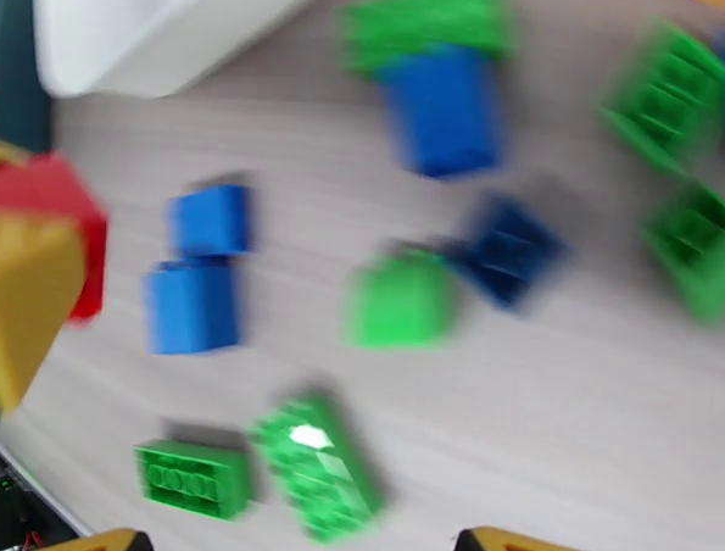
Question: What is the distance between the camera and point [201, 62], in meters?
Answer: 0.225 m

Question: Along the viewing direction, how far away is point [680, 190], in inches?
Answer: 6.2 in

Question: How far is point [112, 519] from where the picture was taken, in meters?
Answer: 0.293 m

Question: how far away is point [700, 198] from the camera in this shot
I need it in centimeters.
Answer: 14.3 cm

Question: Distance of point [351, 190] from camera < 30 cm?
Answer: yes

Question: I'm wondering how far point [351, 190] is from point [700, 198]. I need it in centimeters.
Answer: 13.9 cm

